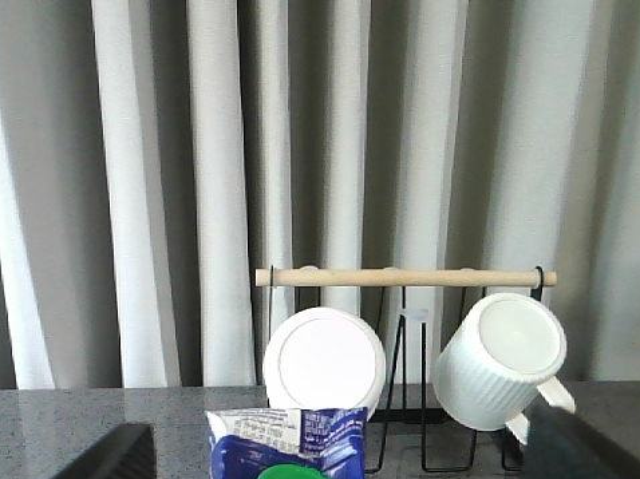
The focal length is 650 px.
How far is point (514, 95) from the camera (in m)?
0.63
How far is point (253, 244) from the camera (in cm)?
65.7
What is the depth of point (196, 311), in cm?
70.4
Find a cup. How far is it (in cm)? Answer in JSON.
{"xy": [504, 357], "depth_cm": 47.6}
